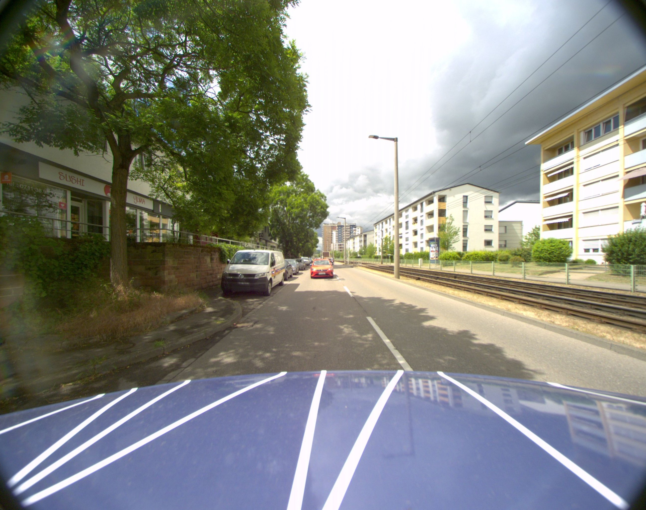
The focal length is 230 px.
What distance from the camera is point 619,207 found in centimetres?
1857

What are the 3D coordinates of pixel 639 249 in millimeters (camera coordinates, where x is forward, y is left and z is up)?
(11973, -16663, 435)

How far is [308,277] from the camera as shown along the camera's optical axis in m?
18.8

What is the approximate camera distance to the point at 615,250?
41.8 ft

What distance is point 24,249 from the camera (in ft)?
11.8

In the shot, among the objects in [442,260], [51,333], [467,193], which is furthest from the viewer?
[467,193]

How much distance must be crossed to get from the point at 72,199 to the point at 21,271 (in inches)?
292

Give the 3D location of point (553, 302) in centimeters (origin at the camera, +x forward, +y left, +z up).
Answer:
(818, -826, -162)

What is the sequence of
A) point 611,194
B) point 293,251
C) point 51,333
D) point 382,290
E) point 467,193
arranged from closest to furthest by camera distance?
point 51,333 → point 382,290 → point 611,194 → point 293,251 → point 467,193

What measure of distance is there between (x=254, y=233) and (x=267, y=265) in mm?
2461

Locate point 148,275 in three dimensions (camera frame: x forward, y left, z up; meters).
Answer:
(6.96, 5.39, -0.54)

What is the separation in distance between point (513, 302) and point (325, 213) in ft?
80.8

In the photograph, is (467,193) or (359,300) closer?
(359,300)

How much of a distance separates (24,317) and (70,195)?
7002 mm

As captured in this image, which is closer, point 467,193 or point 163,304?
point 163,304

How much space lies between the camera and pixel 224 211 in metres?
4.46

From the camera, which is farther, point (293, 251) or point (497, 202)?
point (497, 202)

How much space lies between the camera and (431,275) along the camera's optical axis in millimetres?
20507

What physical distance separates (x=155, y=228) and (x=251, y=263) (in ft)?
27.3

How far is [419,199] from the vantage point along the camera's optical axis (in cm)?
4774

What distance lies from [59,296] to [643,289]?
20783 mm

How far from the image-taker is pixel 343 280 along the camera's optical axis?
1619cm

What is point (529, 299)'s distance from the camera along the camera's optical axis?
357 inches
